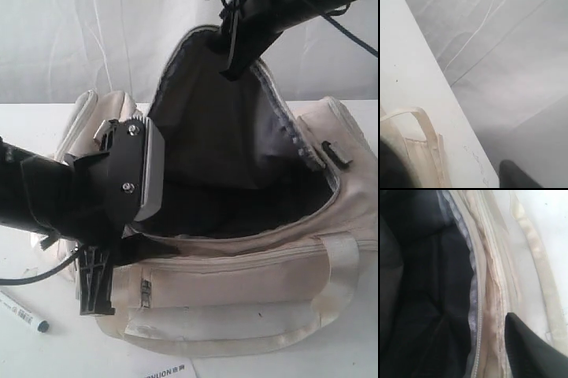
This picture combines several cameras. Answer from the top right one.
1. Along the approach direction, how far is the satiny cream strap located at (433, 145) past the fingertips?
29.6 centimetres.
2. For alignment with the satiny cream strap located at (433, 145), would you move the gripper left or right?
Left.
